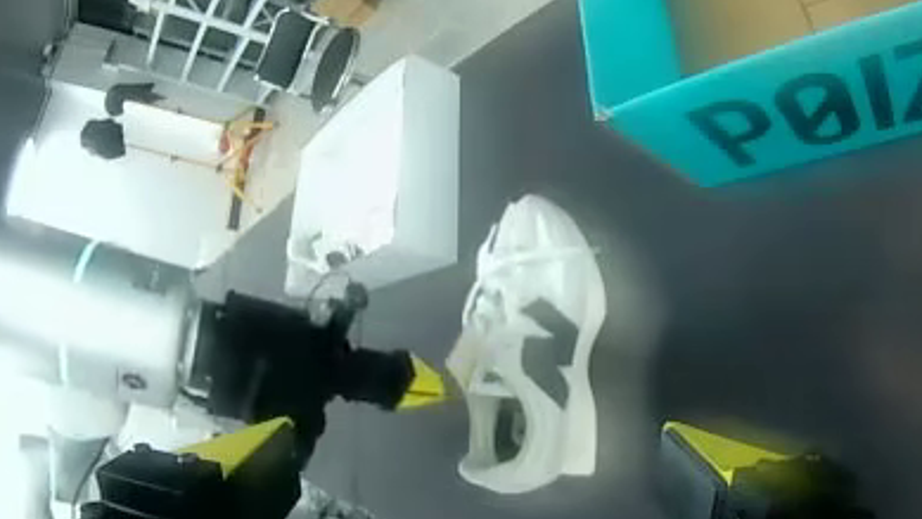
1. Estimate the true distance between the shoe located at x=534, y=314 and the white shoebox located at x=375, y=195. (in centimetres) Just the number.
45.9
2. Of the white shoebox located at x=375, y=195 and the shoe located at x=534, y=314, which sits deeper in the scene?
white shoebox
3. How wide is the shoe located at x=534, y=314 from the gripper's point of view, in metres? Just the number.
0.123
